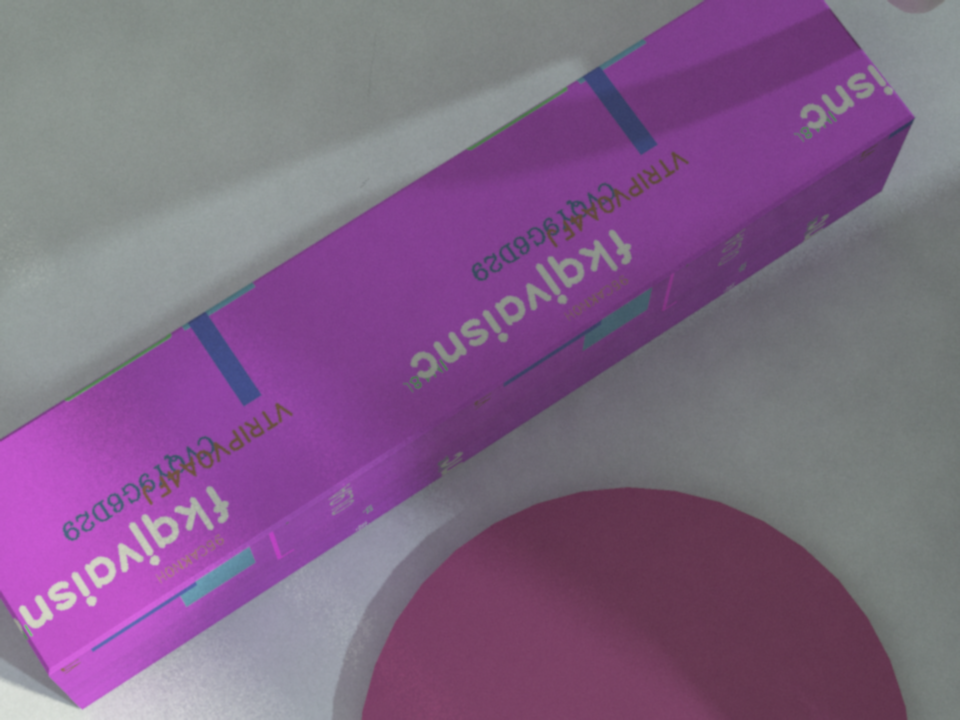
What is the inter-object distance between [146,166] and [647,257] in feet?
0.364

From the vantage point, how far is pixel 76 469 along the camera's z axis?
0.434m

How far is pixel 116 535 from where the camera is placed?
0.430 metres

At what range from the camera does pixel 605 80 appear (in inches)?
17.95

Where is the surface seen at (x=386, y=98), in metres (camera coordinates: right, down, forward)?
(-0.019, -0.053, 0.498)

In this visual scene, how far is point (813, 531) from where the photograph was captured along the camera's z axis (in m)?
0.472

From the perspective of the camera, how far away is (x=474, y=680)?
45.9 cm

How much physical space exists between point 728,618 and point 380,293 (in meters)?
0.092

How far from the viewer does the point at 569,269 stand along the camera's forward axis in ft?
1.460

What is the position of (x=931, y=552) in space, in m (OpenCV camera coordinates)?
(0.087, 0.037, 0.471)

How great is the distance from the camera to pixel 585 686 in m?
0.459

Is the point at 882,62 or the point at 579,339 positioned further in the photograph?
the point at 882,62

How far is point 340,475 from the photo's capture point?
43.3cm

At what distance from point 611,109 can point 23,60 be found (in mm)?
128

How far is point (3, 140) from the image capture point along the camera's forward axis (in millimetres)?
495

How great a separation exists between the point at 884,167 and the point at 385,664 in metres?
0.136

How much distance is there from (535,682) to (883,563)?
72 mm

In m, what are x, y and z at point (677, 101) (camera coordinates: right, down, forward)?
(0.037, -0.048, 0.455)

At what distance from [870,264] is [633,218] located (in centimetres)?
6.4

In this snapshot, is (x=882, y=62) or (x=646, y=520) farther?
(x=882, y=62)
